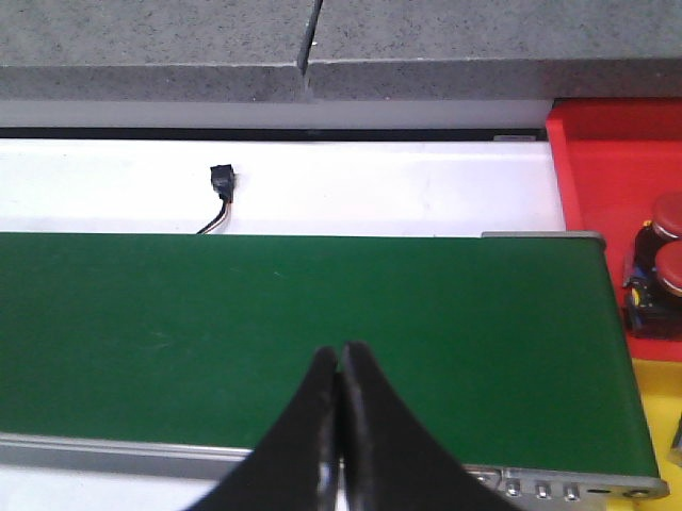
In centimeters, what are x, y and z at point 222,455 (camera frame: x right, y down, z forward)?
(-6.3, 11.6, 29.0)

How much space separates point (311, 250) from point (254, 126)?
0.738 feet

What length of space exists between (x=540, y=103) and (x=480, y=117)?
0.05 m

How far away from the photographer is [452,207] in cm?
46.0

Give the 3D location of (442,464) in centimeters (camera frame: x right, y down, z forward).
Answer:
(1.4, 2.9, 7.0)

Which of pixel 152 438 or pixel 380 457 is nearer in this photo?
pixel 380 457

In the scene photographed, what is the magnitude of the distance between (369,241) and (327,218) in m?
0.11

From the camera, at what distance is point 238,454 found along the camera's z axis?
28.6 cm

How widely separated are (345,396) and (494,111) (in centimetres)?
44.5

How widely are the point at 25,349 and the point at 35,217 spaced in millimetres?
209

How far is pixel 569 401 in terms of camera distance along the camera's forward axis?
0.28 metres

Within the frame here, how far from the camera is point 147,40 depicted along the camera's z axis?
493 mm

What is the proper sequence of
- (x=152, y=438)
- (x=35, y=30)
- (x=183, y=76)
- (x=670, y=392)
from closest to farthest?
(x=152, y=438) → (x=670, y=392) → (x=183, y=76) → (x=35, y=30)

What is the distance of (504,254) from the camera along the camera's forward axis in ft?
1.12

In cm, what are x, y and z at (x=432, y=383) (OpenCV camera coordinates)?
(5.3, 7.9, 29.7)

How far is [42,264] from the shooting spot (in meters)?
0.38

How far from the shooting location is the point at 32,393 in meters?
0.32

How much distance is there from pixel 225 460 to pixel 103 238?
0.616 ft

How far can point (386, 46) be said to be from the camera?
454 millimetres

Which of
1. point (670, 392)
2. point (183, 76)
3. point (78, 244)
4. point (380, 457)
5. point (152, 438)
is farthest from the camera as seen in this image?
point (183, 76)

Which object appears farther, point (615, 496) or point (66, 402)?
point (66, 402)

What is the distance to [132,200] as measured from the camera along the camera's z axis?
503mm

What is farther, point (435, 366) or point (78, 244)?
point (78, 244)
